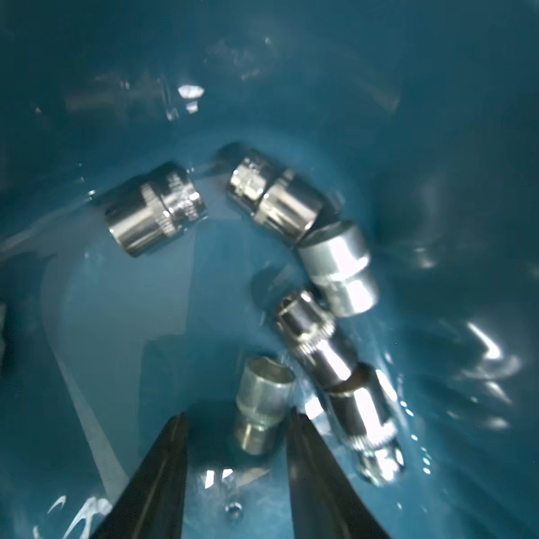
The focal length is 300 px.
the small socket @ (x=263, y=402) left/right from fingers: Right: 0.7 cm.
end effector lateral offset to the storage box @ (x=512, y=186): Right: 4.6 cm.
distance from camera to the storage box @ (x=512, y=186): 5.1 cm.
